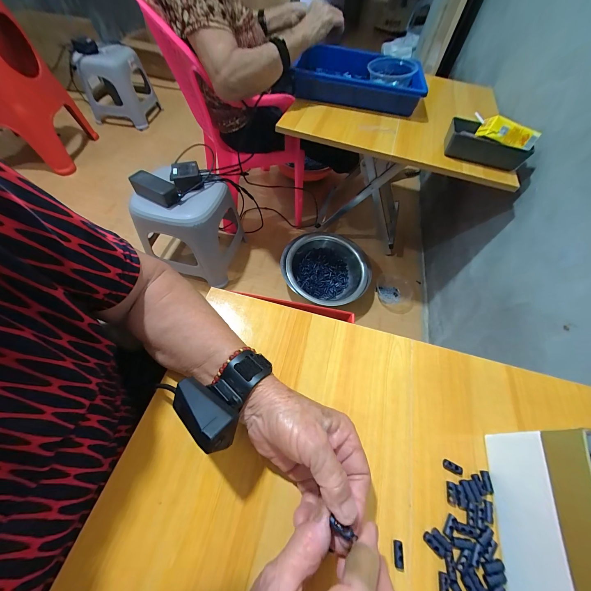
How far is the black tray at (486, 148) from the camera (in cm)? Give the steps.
Edges: (446, 134), (532, 154)
Physical span ≈ 21.1 cm
Span in pixels = √((532 - 446)² + (154 - 134)²) = 88 px
Focal length ≈ 250 px
Depth = focal length · physical span / span in pixels = 250 · 21.1 / 88 = 59.9 cm
